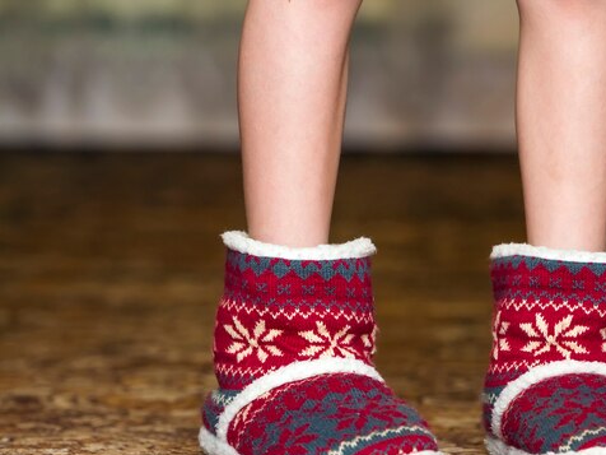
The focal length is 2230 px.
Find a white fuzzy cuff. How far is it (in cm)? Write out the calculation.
Location: (298, 252)
Edge pixels: (224, 244), (376, 251)
Apparent size = √((376 - 224)² + (251 - 244)²) = 152 px
True size ≈ 11.0 cm
Depth = focal length · true size / apparent size = 2230 · 11.0 / 152 = 161.4 cm
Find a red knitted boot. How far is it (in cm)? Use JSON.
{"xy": [308, 372], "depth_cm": 161.0}
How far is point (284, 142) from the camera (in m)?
1.622
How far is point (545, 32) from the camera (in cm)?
166.4
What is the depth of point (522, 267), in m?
1.650
